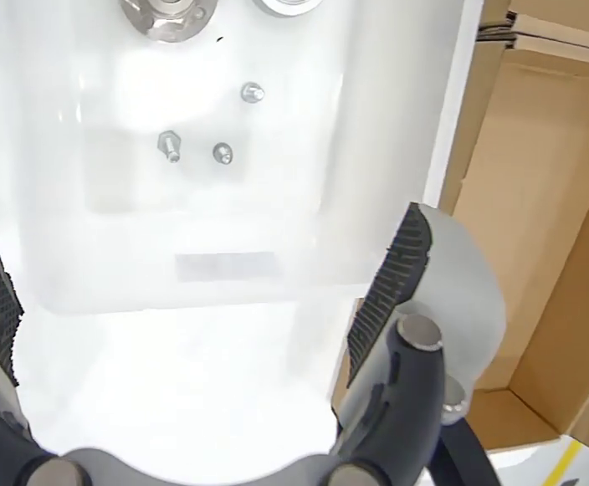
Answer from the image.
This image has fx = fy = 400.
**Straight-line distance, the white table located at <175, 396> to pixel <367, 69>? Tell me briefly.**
Approximately 0.299 m.

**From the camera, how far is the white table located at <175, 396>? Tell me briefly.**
0.340 m from the camera.

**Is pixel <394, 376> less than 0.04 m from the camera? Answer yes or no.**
no

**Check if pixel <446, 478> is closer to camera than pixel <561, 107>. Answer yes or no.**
yes

